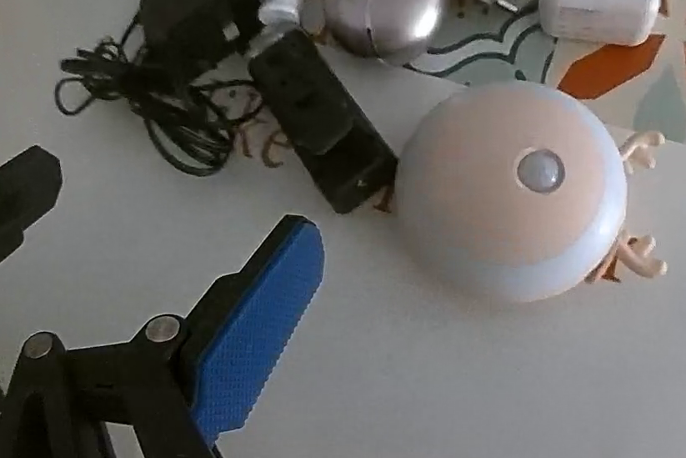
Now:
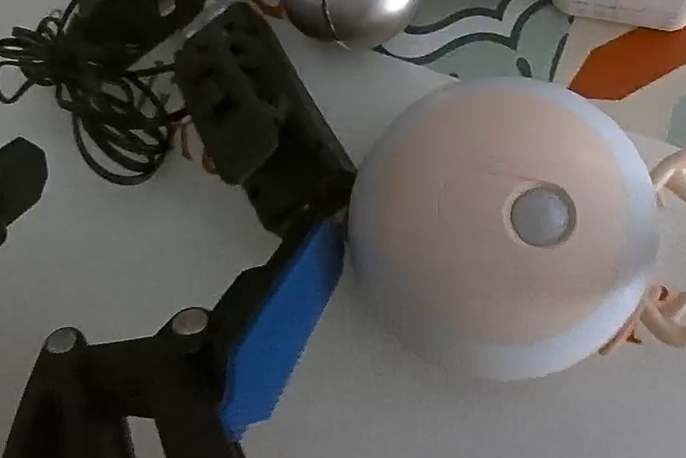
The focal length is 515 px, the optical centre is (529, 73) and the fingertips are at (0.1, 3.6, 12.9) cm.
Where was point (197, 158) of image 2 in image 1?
[256, 155]
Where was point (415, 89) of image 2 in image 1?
[438, 95]
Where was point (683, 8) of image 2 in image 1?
[641, 28]
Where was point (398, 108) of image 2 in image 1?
[426, 108]
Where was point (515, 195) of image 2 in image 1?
[521, 156]
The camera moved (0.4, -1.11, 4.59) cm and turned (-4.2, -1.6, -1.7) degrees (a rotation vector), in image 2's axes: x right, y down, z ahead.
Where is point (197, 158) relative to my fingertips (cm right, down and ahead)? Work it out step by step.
Match in image 1: (256, 155)
Lens distortion: too large to triangulate
Estimated depth ≈ 13.7 cm
Right of the camera ≈ -10.5 cm
Down from the camera ≈ 2.7 cm
From the fingertips = (right, down, depth) − fingertips = (-10.5, 2.7, 13.7) − (0.1, 3.6, 12.9) = (-10.6, -0.9, 0.8) cm
Is that point where the fingertips would close? no
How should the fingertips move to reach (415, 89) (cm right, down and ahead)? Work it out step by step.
Match in image 1: (438, 95)
Lens distortion: small
Corrected for the turn = (438, 95) rotated by (4.2, 1.6, 1.7) degrees = (453, 55)
Disparity in x = 453 − 415 = 38 px
Pixels from centre = 453 − 529 = -76 px
Depth = (focal length × move right − pixels from centre × move ahead) / disparity = (515 × 0.4 − (-76) × 4.59) / 38 = (206 − (-348.84)) / 38 = 554.84 / 38 = 14.6 cm
Right of the camera = (x − centre x) × depth / focal length = (415 − 529) × 14.6 / 515 = -3.2 cm
Down from the camera = (y − centre y) × depth / focal length = (89 − 73) × 14.6 / 515 = 0.5 cm
From the fingertips = (right, down, depth) − fingertips = (-3.2, 0.5, 14.6) − (0.1, 3.6, 12.9) = (-3.3, -3.1, 1.7) cm
Is that point where the fingertips would close? no
